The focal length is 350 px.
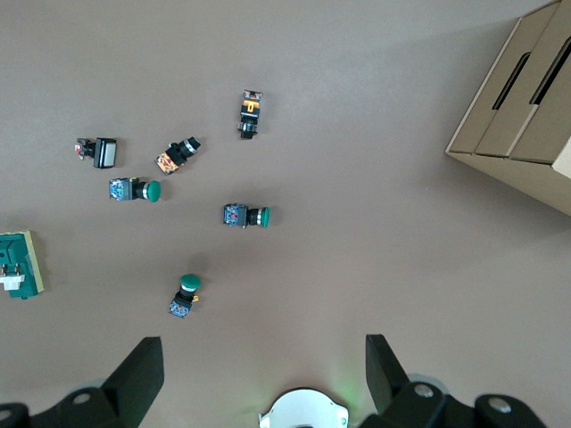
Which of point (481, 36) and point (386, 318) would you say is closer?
point (481, 36)

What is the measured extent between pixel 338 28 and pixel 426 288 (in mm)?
497

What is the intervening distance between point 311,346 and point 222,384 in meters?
0.205

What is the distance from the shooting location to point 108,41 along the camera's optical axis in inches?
21.98

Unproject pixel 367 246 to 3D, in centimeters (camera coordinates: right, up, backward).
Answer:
(14.9, -5.8, -64.8)

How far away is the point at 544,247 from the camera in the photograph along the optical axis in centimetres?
65.3

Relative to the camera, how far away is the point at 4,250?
0.591m

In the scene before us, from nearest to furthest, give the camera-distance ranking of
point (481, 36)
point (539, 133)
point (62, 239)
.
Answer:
point (539, 133) < point (481, 36) < point (62, 239)

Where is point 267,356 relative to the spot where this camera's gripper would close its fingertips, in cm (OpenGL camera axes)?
(-3.1, -22.7, -53.8)

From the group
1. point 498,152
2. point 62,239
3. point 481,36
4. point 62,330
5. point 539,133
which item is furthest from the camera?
point 62,330

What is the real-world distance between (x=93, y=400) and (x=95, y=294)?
0.652 metres

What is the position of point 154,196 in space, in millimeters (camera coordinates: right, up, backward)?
(-229, 32, -593)

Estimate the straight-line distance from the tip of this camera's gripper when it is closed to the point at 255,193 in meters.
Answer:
0.470

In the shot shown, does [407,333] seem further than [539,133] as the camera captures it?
Yes

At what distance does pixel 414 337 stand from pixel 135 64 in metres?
0.723

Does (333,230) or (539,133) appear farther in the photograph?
(333,230)

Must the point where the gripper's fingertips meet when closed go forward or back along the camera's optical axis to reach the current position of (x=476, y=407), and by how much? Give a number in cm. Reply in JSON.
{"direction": "back", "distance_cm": 6.7}

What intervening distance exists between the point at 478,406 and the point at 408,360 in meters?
0.688

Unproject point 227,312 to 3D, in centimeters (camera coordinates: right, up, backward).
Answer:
(-11.7, -19.1, -67.7)

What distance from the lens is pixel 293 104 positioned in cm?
58.6

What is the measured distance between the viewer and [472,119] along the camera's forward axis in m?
0.565

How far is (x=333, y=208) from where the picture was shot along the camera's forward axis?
0.630 m

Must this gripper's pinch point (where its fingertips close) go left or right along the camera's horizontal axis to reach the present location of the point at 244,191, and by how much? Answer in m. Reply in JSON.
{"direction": "left", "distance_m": 0.067}

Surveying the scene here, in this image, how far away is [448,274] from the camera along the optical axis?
2.178 feet

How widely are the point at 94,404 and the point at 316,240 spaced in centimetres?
55.4

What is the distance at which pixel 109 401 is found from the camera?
0.360 ft

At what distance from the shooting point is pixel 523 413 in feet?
0.301
